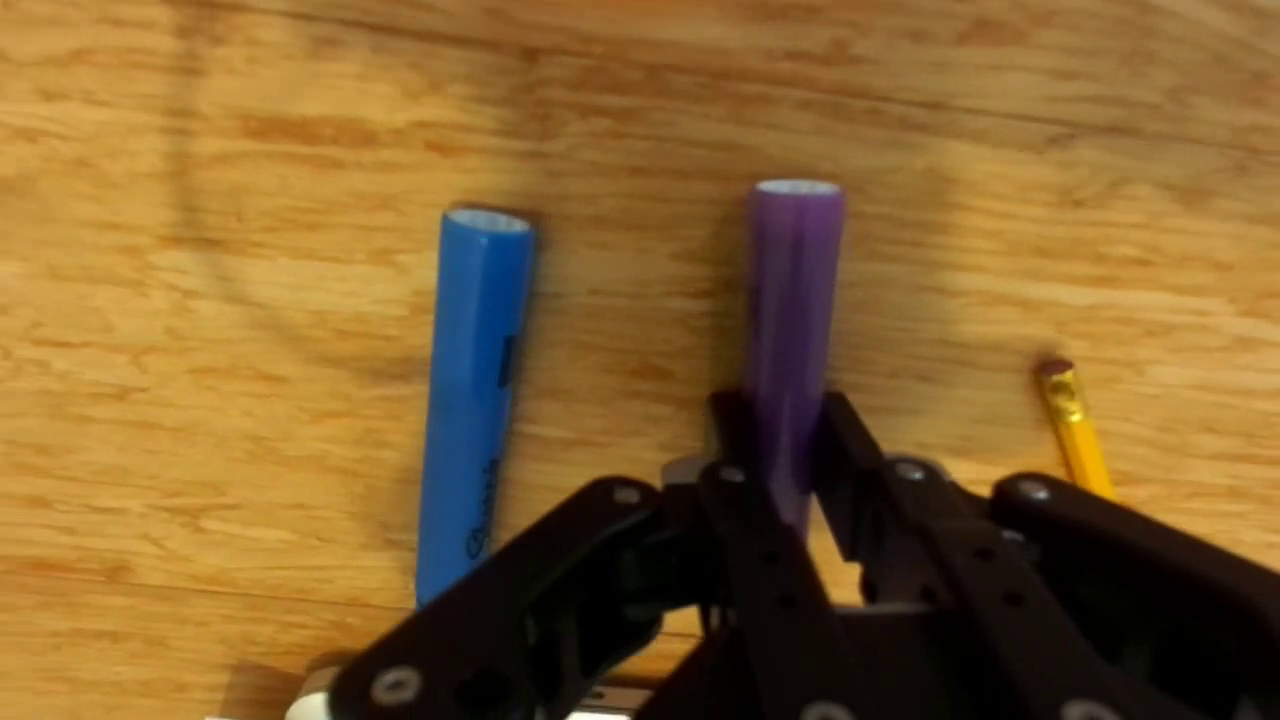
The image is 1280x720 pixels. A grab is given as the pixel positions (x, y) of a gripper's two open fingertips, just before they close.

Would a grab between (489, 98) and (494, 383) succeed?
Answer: No

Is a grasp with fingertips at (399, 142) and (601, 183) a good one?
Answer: No

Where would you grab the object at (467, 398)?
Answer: [[381, 398], [559, 427]]

